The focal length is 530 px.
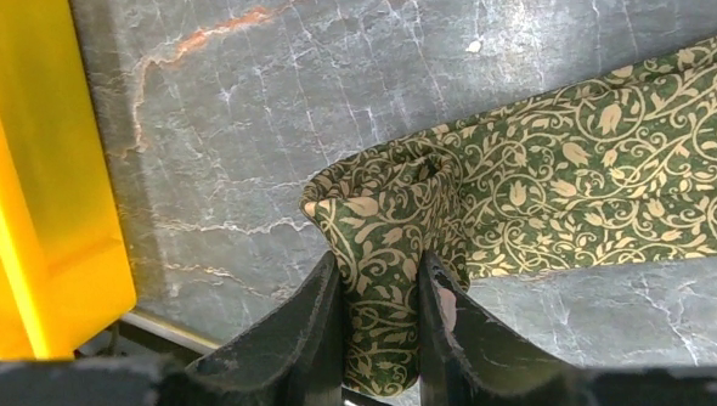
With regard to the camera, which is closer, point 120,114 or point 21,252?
point 21,252

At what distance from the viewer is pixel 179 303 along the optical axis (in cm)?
29.1

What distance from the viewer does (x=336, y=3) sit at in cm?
18.2

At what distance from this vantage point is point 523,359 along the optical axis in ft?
0.244

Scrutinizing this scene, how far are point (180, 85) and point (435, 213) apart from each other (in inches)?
5.89

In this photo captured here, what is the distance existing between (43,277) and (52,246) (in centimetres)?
1.6

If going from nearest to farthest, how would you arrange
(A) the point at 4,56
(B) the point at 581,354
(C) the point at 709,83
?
(C) the point at 709,83 < (B) the point at 581,354 < (A) the point at 4,56

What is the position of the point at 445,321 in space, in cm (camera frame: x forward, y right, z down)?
(9.3, 1.6, 2.1)

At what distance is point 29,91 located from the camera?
0.231 meters

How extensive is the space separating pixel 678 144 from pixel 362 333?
95 millimetres

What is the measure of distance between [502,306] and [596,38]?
0.323 ft

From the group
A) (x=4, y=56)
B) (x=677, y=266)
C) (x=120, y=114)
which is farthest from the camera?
(x=120, y=114)

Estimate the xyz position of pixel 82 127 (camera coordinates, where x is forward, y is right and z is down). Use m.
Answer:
(0.258, -0.132, -0.036)

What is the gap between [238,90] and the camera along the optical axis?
21.7cm

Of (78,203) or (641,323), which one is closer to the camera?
(641,323)

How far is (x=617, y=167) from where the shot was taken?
0.467 feet

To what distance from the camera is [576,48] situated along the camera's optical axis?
14.9 centimetres

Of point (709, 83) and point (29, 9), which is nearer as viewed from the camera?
point (709, 83)

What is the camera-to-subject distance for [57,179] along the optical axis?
248mm

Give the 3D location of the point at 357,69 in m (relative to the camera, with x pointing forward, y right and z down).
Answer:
(0.187, 0.000, -0.047)

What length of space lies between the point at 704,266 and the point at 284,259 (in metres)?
0.163

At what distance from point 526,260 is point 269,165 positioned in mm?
112

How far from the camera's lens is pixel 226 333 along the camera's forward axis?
280 millimetres
